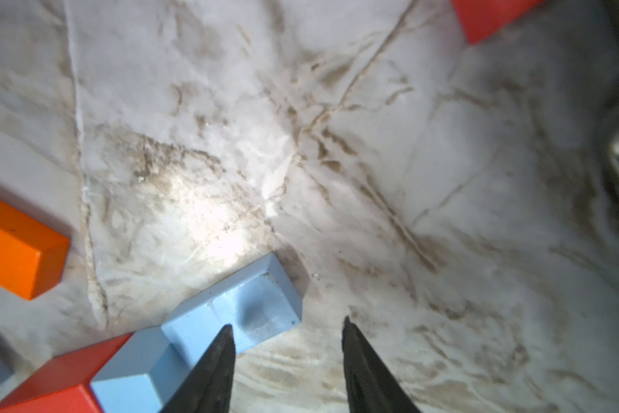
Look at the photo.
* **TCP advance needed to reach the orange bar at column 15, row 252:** 0.021 meters
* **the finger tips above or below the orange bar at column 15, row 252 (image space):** below
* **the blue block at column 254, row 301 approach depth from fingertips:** 0.010 meters
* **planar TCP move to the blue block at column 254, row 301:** 0.016 meters left / 0.008 meters up
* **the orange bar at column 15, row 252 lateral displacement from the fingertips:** 0.125 meters left
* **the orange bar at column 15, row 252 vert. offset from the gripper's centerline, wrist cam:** 0.023 meters up
